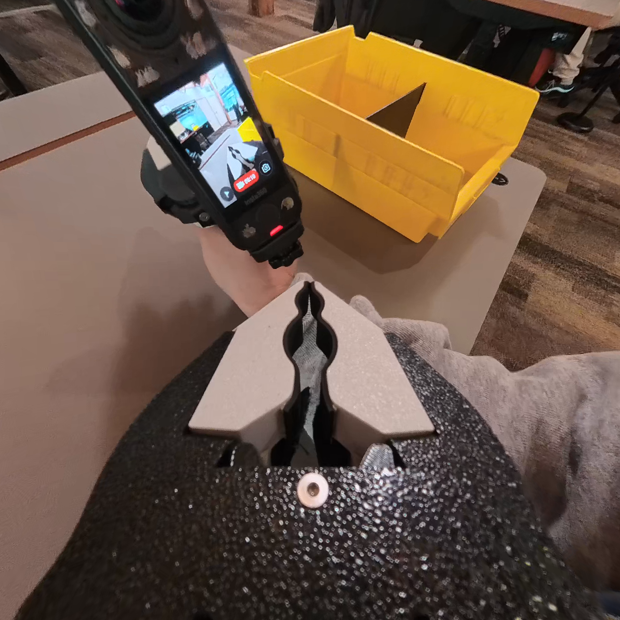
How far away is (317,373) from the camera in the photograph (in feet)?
0.66

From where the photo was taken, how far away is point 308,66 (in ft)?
1.20

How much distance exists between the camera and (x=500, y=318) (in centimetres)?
106.2

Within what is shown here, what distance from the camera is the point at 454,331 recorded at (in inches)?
10.28

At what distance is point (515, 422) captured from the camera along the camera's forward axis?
168 millimetres

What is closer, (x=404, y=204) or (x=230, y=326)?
(x=230, y=326)

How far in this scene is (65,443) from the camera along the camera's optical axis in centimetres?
19.2

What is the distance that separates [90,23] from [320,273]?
0.23 meters

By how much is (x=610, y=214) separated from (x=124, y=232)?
224.2 cm

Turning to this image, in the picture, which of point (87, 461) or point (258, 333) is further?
point (87, 461)

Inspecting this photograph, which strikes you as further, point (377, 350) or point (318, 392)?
point (318, 392)

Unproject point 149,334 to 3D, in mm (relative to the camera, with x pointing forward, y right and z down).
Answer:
(239, -147, 22)

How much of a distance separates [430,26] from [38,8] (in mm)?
3487

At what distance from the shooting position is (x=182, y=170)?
111 millimetres

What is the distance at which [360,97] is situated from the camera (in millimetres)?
426

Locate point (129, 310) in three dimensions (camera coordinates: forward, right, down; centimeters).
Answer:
(24.9, -17.3, 0.0)

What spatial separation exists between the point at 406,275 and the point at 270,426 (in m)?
0.26

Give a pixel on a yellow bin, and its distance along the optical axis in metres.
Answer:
(386, 134), 0.246 metres
